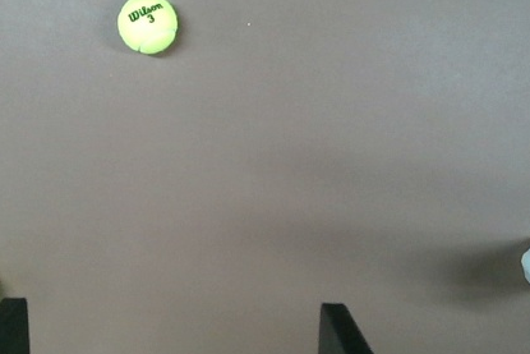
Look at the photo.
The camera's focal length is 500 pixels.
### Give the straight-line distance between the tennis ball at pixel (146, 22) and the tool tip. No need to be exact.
The fingertips are 45 cm from the tennis ball at pixel (146, 22).

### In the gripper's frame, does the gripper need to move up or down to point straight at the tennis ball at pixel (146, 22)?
For pointing at the tennis ball at pixel (146, 22), the required vertical shift in the tool frame is up.

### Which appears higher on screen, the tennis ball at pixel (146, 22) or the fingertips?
In the picture, the tennis ball at pixel (146, 22) appears higher than the fingertips.

